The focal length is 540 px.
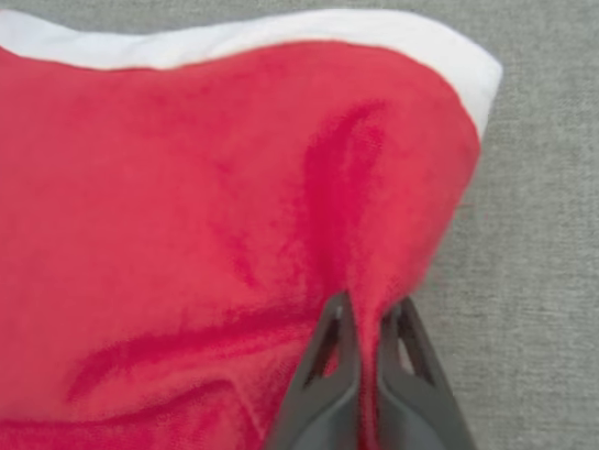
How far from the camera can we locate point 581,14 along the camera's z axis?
16.5 cm

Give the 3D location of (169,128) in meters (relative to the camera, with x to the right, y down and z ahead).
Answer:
(-0.039, -0.029, 0.170)

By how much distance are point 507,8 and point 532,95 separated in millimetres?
35

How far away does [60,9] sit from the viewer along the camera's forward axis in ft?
0.710

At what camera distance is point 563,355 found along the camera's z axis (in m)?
0.123

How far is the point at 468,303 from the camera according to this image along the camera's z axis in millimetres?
133

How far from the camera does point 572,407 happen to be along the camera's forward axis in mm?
118

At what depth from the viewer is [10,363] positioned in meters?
0.140

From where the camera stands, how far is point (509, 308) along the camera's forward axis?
13.0cm

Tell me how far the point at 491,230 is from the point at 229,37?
0.102 meters

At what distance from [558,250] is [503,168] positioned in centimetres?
2.7

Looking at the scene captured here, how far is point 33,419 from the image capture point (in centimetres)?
13.3

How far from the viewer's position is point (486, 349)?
0.127 m

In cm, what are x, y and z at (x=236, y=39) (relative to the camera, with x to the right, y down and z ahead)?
(-1.9, -5.8, 17.5)

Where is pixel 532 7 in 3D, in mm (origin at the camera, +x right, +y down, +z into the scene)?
(74, -69, 170)

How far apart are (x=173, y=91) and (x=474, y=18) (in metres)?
0.098
